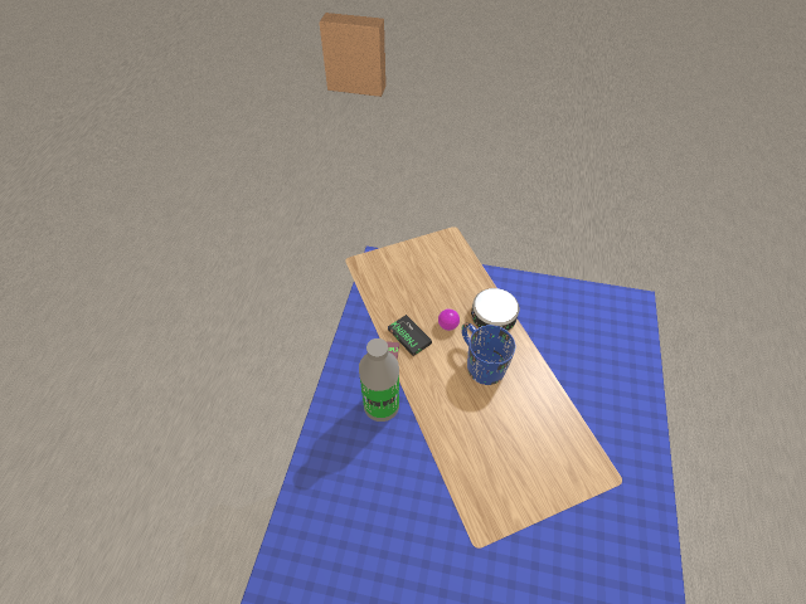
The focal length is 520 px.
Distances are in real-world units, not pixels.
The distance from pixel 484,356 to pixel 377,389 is 24 centimeters.
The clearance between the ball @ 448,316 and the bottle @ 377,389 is 15 centimeters.
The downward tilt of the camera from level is 53 deg.
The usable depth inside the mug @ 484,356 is 7 centimeters.
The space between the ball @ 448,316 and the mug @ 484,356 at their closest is 2 centimeters.
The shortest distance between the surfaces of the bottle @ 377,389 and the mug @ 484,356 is 13 centimeters.
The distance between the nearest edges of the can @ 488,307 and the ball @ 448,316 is 3 centimeters.
